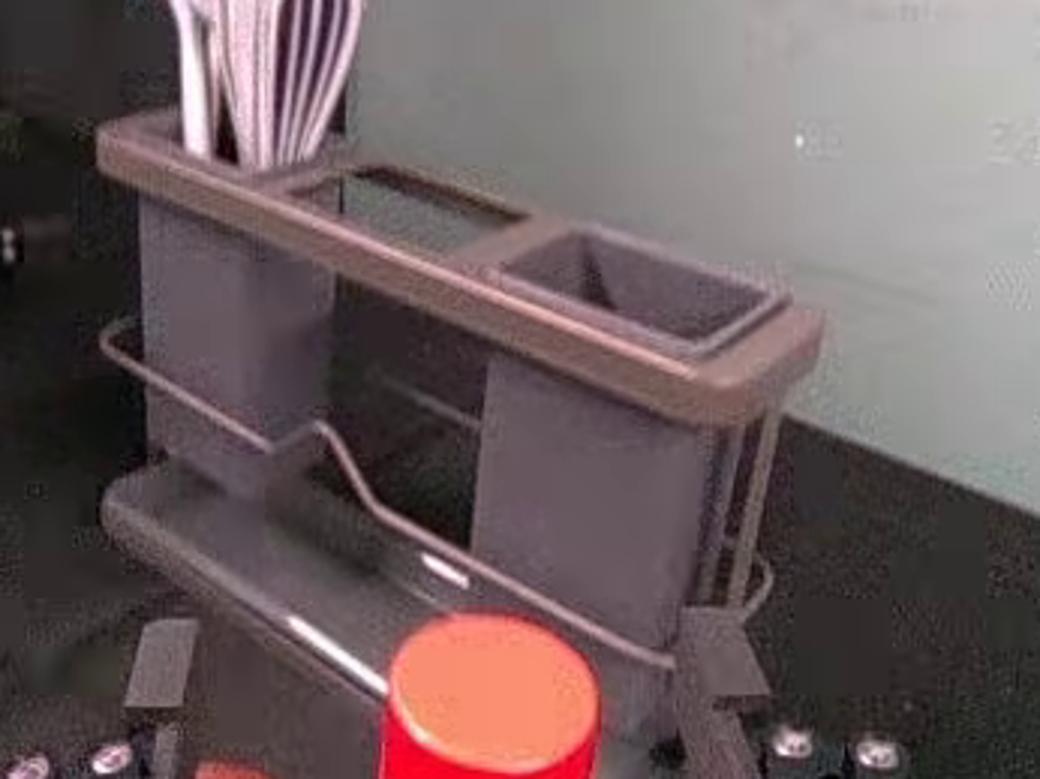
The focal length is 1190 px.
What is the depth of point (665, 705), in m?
0.339
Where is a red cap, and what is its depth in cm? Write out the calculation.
Position in the image: (491, 702)
Edges: (385, 743), (589, 763)
Apparent size = sqrt((589 - 385)**2 + (763 - 743)**2) = 205 px
Real size ~ 2.6 cm
Distance = focal length * real size / apparent size = 1190 * 2.6 / 205 = 15.1 cm
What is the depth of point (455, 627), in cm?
16.8
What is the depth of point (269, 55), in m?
0.388
